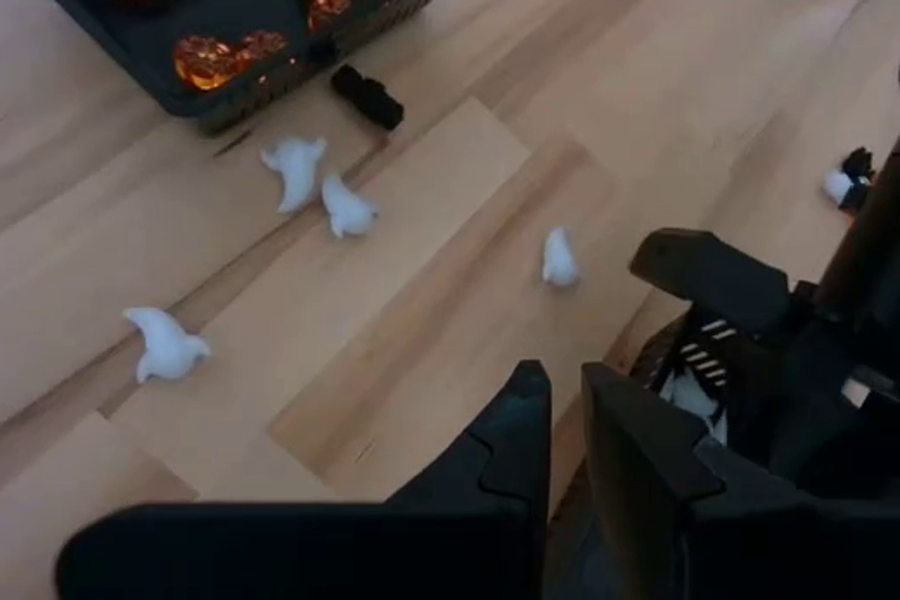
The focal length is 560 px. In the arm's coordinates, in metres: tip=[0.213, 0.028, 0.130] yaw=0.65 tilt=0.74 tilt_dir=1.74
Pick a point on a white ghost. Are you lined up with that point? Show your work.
White ghost: pixel (175, 348)
Going straight down, the gripper lands at: (416, 429)
Gap right in the picture ≈ -0.090 m
Gap up in the picture ≈ 0.025 m
Picture right, in the arm's axes = (cos(yaw), sin(yaw)) = (cos(0.65), sin(0.65)) = (0.796, 0.605)
Picture up, in the arm's axes = (-sin(yaw), cos(yaw)) = (-0.605, 0.796)
Move = gap right × picture right + gap up × picture up = -0.090 × (0.796, 0.605) + 0.025 × (-0.605, 0.796) = (-0.087, -0.035) m
New position = tip + move = (0.213, 0.028) + (-0.087, -0.035) = (0.126, -0.007) m
Length of the move = √((-0.087)² + (-0.035)²) = 0.094 m
Lined up (within 0.02 m)? 0.094 ≥ 0.02, so no
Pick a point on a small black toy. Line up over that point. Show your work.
Small black toy: pixel (359, 89)
Going straight down, the gripper lands at: (416, 429)
Gap right in the picture ≈ -0.037 m
Gap up in the picture ≈ 0.143 m
Picture right, in the arm's axes = (cos(yaw), sin(yaw)) = (cos(0.65), sin(0.65)) = (0.796, 0.605)
Picture up, in the arm's axes = (-sin(yaw), cos(yaw)) = (-0.605, 0.796)
Move = gap right × picture right + gap up × picture up = -0.037 × (0.796, 0.605) + 0.143 × (-0.605, 0.796) = (-0.116, 0.091) m
New position = tip + move = (0.213, 0.028) + (-0.116, 0.091) = (0.097, 0.119) m
Length of the move = √((-0.116)² + 0.091²) = 0.147 m
Already lined up (within 0.02 m)? 0.147 ≥ 0.02, so no
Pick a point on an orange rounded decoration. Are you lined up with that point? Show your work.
Orange rounded decoration: pixel (205, 64)
Going straight down, the gripper lands at: (416, 429)
Gap right in the picture ≈ -0.097 m
Gap up in the picture ≈ 0.138 m
Picture right, in the arm's axes = (cos(yaw), sin(yaw)) = (cos(0.65), sin(0.65)) = (0.796, 0.605)
Picture up, in the arm's axes = (-sin(yaw), cos(yaw)) = (-0.605, 0.796)
Move = gap right × picture right + gap up × picture up = -0.097 × (0.796, 0.605) + 0.138 × (-0.605, 0.796) = (-0.161, 0.051) m
New position = tip + move = (0.213, 0.028) + (-0.161, 0.051) = (0.052, 0.079) m
Length of the move = √((-0.161)² + 0.051²) = 0.169 m
Lined up (within 0.02 m)? 0.169 ≥ 0.02, so no
